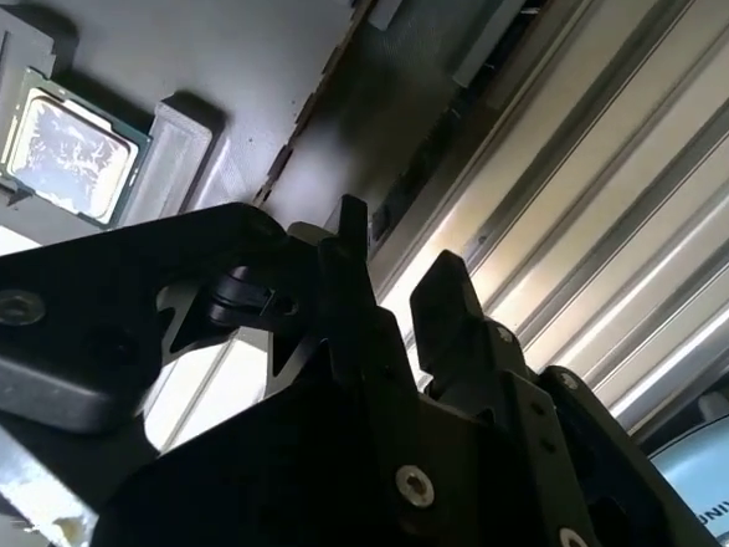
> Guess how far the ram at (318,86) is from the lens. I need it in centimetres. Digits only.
14.4
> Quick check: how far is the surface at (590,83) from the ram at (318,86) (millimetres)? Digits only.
86
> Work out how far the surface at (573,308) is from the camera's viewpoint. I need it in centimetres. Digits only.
19.1
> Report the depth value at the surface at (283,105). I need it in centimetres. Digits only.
15.0
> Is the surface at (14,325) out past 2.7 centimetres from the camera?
yes
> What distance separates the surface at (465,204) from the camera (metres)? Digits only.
0.172
